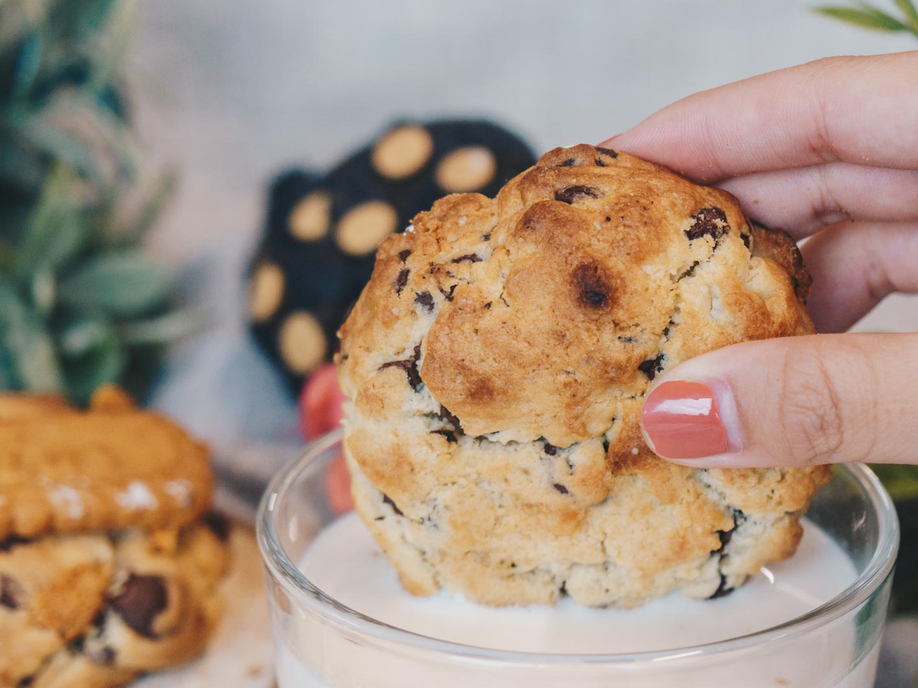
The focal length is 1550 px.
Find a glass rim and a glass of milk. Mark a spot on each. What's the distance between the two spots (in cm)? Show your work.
Glass rim: at (526, 657), depth ≈ 19.1 cm
Glass of milk: at (575, 650), depth ≈ 21.0 cm
Difference across the image ≈ 0.6 cm
Depth difference = 21.0 − 19.1 = 1.9 cm
Total distance = √(difference across the image² + depth difference²) = √(0.6² + 1.9²) = 2.0 cm
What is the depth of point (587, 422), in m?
0.206
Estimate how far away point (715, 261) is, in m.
0.210
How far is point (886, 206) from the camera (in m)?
0.251
